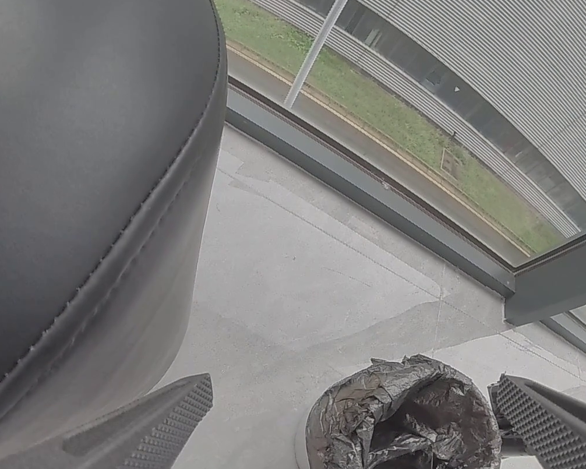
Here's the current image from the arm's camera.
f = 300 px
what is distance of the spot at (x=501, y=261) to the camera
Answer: roughly 73.3 cm
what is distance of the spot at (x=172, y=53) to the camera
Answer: roughly 10.1 cm
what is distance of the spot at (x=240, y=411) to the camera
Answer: roughly 43.2 cm
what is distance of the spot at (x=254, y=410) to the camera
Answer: roughly 43.8 cm
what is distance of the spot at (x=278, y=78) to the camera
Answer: roughly 61.3 cm
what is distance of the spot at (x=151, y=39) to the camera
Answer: roughly 9.7 cm
